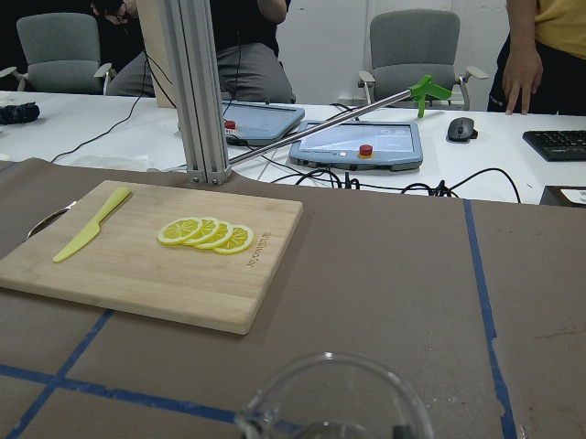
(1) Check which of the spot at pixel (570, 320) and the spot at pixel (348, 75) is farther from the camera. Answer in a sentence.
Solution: That's the spot at pixel (348, 75).
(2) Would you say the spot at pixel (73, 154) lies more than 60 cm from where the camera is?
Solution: Yep.
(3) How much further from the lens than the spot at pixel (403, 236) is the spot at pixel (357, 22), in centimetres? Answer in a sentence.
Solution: I'd say 172.2 cm.
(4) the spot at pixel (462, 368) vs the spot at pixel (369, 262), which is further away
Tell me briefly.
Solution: The spot at pixel (369, 262).
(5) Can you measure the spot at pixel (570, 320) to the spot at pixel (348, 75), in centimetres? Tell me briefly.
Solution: Looks like 221.6 cm.
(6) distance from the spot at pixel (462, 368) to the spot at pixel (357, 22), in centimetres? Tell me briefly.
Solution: Around 224.8 cm.
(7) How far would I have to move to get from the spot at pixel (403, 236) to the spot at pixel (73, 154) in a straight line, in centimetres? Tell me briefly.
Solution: About 88.8 cm.
